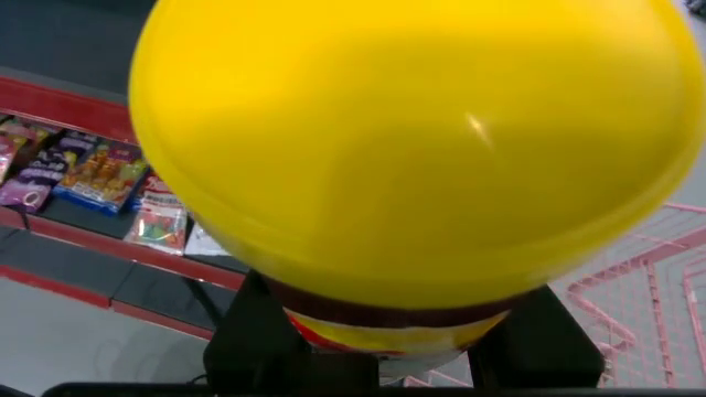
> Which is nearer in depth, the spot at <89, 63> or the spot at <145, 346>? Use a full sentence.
Between the spot at <89, 63> and the spot at <145, 346>, the one closer to the camera is the spot at <89, 63>.
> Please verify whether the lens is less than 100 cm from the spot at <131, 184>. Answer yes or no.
Yes
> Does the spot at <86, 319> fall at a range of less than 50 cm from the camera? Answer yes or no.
No
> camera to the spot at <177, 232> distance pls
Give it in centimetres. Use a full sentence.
In camera coordinates, the spot at <177, 232> has a depth of 72.7 cm.
